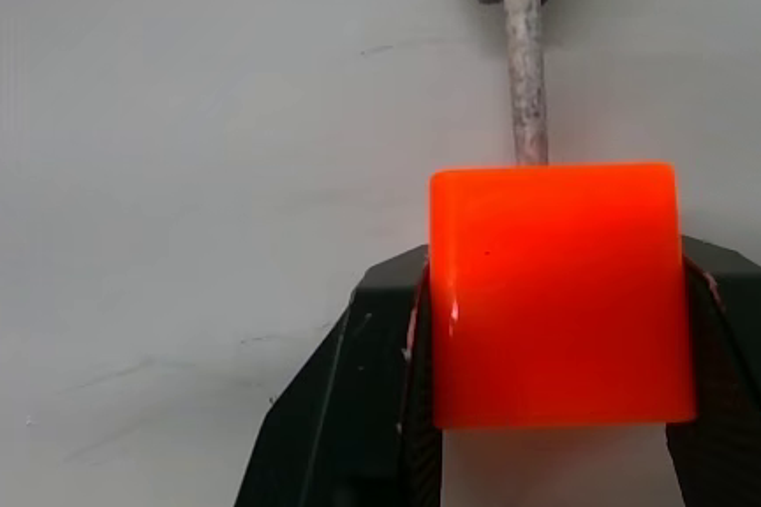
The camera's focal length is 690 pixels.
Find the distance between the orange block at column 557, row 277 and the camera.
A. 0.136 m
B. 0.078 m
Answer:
B
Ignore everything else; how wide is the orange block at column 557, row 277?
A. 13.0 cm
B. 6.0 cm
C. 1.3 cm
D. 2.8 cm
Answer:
D
